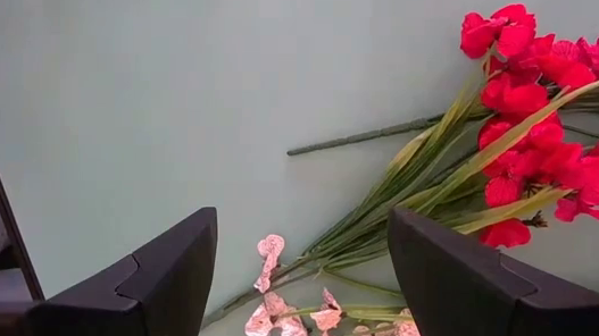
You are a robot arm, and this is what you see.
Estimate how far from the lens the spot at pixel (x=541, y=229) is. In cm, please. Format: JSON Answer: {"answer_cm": 20.6}
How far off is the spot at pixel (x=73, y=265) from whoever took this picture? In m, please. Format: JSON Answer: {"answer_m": 0.279}
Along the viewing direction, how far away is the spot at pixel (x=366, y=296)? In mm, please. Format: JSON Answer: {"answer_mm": 227}
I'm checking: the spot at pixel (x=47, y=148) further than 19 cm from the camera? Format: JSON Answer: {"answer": true}
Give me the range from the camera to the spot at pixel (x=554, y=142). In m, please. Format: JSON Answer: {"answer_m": 0.165}
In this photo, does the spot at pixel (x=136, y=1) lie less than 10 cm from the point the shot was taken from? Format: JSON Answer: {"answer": false}
